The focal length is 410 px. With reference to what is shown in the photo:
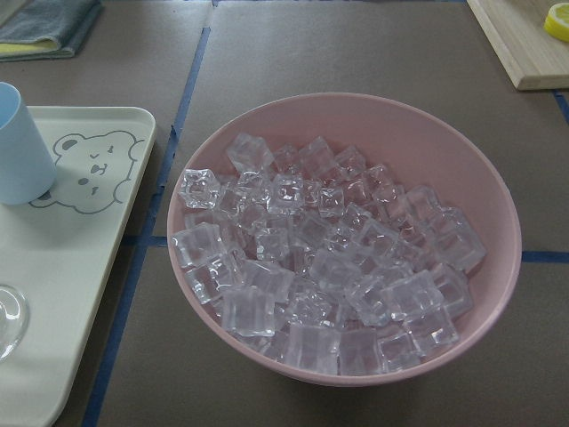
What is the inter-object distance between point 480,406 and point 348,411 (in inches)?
3.35

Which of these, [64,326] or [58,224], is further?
[58,224]

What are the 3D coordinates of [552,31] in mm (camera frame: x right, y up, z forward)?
(304, 209, 466)

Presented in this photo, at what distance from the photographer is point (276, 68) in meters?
0.476

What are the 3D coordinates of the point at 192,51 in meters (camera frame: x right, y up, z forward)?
(-0.112, 0.199, 0.500)

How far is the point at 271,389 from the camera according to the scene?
0.275 meters

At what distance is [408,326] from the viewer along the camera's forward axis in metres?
0.230

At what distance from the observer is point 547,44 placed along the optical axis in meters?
0.461

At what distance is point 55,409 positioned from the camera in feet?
0.853

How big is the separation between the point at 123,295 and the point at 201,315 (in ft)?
0.458

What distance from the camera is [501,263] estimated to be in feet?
0.756

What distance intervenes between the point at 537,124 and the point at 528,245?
15.0 centimetres

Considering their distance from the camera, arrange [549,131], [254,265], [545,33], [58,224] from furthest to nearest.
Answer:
[545,33]
[549,131]
[58,224]
[254,265]

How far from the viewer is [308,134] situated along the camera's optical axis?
0.313 m

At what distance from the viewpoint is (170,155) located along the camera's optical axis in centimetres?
40.2

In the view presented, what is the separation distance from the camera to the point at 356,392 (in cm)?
27.2

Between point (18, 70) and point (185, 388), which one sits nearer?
point (185, 388)

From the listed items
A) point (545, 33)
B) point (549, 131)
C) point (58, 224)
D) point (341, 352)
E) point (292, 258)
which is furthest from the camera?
point (545, 33)

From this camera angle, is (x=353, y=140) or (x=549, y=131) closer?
(x=353, y=140)

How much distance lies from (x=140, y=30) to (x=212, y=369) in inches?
17.47

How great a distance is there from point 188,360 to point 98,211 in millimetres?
161

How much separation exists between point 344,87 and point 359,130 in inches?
6.33

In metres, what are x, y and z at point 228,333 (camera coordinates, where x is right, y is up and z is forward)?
(-0.028, -0.058, 0.204)
